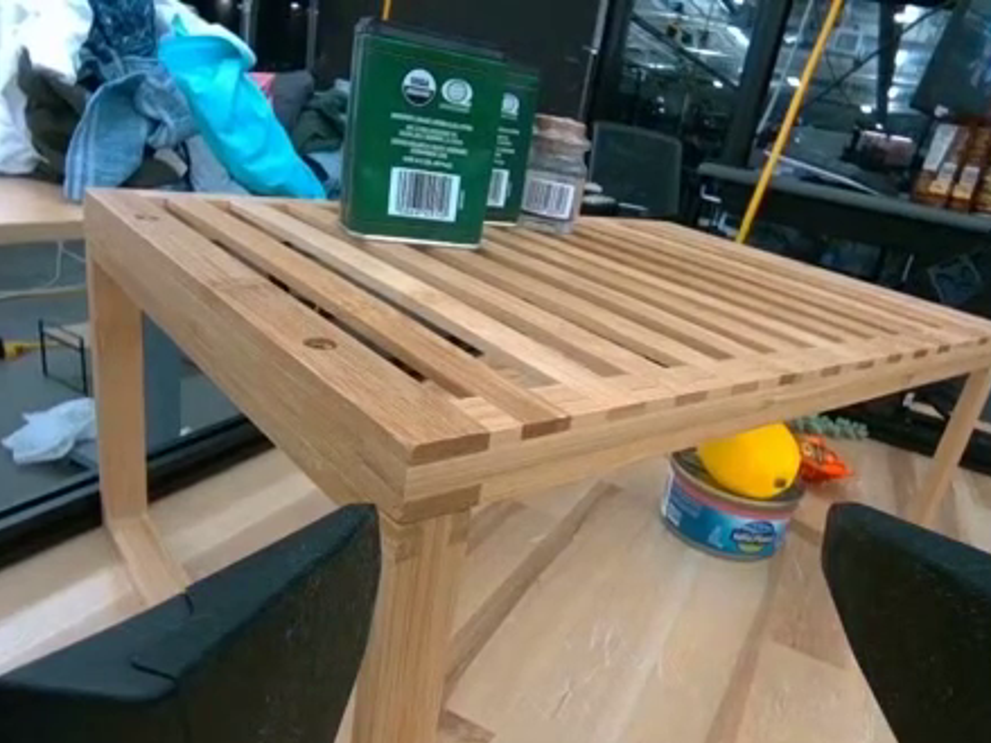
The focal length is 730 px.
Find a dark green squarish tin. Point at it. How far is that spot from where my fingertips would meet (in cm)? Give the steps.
Where the fingertips would meet: at (592, 542), depth ≈ 11.0 cm
Dark green squarish tin: at (425, 100), depth ≈ 28.7 cm
Ahead = object depth − fingertip depth = 28.7 − 11.0 = 17.7 cm
Right of the fingertips ≈ -4.9 cm
Down from the fingertips ≈ -14.3 cm
Straight-line distance = √(ahead² + right² + down²) = √(17.7² + (-4.9)² + (-14.3)²) = 23.3 cm
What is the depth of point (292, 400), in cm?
17.4
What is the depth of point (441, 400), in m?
0.159
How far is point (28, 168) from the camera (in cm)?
116.6
